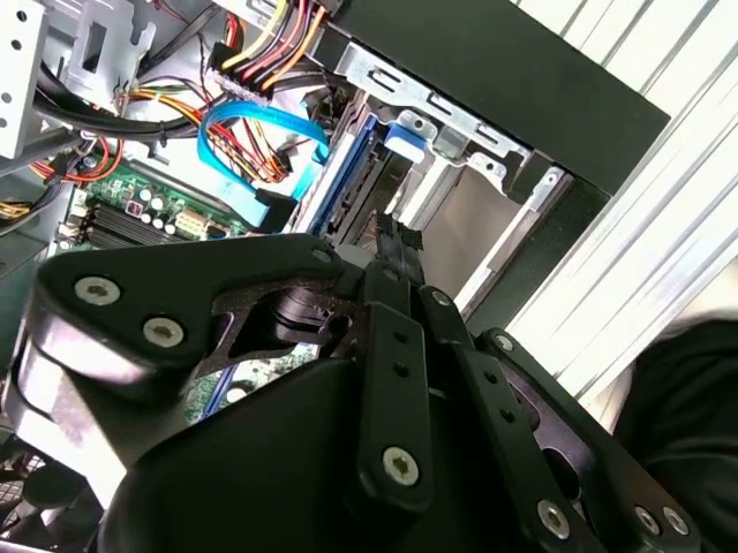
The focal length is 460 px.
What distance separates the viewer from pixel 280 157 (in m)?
0.338

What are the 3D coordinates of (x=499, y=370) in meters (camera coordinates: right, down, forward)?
(0.029, 0.021, 0.099)

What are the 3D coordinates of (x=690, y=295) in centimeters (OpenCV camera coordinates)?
(30.7, 2.0, 43.0)

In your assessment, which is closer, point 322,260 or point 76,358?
point 76,358

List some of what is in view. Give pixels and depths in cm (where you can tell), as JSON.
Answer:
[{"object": "disk", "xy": [403, 141], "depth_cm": 18.6}, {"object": "flat blue cable", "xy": [256, 111]}]

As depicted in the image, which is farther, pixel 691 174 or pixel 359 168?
pixel 691 174

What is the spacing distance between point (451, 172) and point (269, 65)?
8.68 inches

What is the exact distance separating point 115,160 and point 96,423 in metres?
0.306

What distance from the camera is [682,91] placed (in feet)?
1.125

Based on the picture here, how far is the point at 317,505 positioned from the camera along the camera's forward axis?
0.060 m

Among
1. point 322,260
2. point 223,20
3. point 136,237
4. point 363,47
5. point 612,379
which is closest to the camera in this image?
point 322,260

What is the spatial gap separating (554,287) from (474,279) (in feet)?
0.791

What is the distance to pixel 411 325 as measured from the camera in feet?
0.321

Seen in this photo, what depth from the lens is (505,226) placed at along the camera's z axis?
9.52 inches

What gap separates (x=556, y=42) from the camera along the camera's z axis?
162 millimetres

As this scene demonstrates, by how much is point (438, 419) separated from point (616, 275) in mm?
395

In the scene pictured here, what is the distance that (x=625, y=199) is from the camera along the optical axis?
1.252 ft

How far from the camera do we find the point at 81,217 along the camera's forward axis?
1.075 feet
